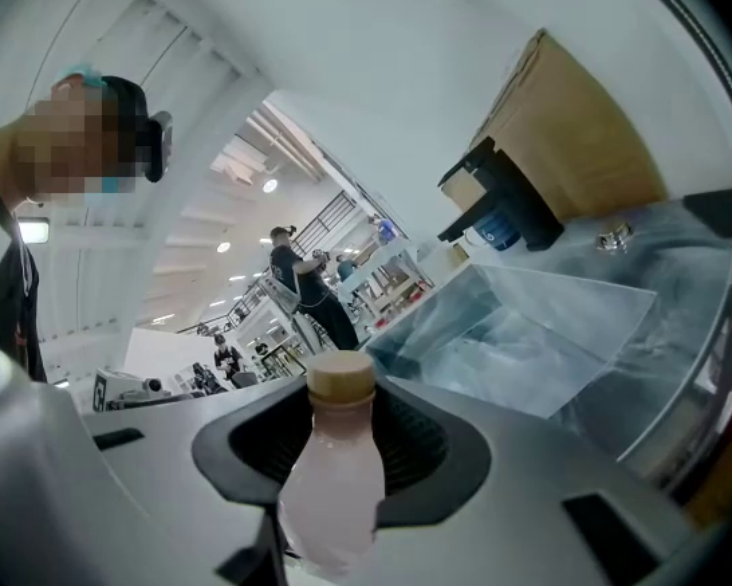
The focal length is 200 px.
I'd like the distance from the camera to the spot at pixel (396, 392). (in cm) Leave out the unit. 9
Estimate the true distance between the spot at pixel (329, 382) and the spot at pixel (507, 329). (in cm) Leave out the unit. 42
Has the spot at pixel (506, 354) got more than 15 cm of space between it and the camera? yes
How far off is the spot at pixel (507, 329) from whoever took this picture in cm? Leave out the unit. 38
